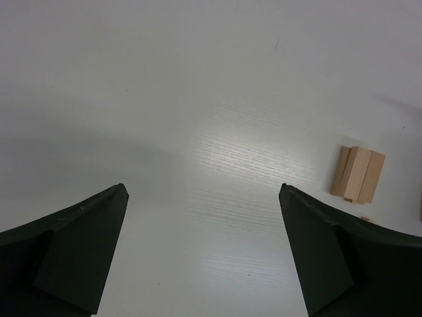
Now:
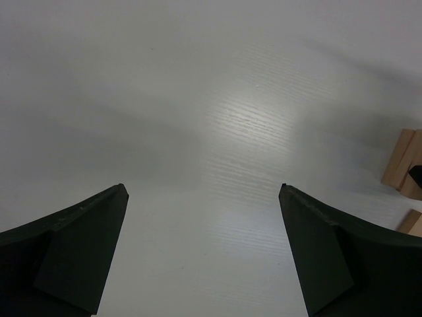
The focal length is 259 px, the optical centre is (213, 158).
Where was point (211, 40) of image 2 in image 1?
[175, 82]
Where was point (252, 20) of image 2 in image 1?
[207, 66]
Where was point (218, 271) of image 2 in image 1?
[193, 285]
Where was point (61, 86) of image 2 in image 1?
[49, 123]
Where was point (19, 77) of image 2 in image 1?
[12, 117]
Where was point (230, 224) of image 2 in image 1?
[201, 238]
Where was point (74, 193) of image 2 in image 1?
hidden
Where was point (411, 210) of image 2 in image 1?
[361, 217]
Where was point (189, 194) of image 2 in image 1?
[162, 212]
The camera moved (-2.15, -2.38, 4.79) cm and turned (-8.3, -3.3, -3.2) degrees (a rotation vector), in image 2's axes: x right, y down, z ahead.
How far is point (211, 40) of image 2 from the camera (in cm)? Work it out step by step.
Same point in image 1: (175, 82)
Lens distortion: small
With the camera's turn undone = (175, 82) rotated by (8.3, 3.3, 3.2) degrees = (194, 38)
Shift in x = 194 - 211 = -17 px
Pixels from centre = 194 - 213 = -19 px
Depth = (focal length * move right - pixels from centre * move ahead) / shift = (259 * (-2.15) - (-19) * 4.79) / (-17) = (-556.85 - (-91.01)) / (-17) = -465.84 / (-17) = 27.4 cm
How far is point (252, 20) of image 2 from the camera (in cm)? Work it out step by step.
Same point in image 1: (207, 66)
Lens distortion: small
With the camera's turn undone = (207, 66) rotated by (8.3, 3.3, 3.2) degrees = (229, 21)
Shift in x = 229 - 252 = -23 px
Pixels from centre = 229 - 213 = 16 px
Depth = (focal length * move right - pixels from centre * move ahead) / shift = (259 * (-2.15) - 16 * 4.79) / (-23) = (-556.85 - 76.64) / (-23) = -633.49 / (-23) = 27.5 cm
